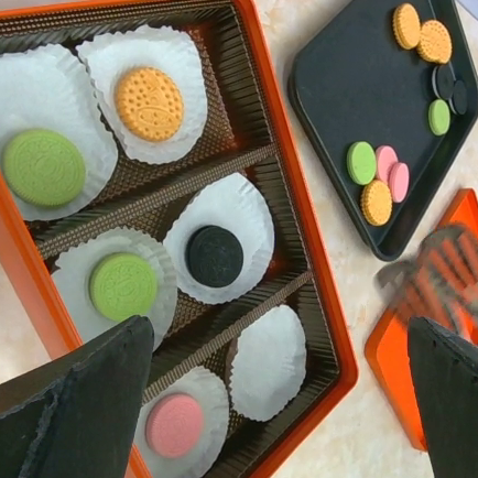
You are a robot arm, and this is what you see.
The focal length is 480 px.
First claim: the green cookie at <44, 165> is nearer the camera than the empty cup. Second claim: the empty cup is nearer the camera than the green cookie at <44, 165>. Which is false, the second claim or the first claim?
The second claim

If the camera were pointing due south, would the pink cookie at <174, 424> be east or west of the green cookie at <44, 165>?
West

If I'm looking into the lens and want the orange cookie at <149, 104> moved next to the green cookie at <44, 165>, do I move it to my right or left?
Right

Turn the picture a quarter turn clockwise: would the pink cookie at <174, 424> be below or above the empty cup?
Above

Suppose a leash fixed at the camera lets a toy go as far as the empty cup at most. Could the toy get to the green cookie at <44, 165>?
Yes

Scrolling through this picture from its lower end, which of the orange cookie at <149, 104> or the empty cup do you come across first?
The empty cup

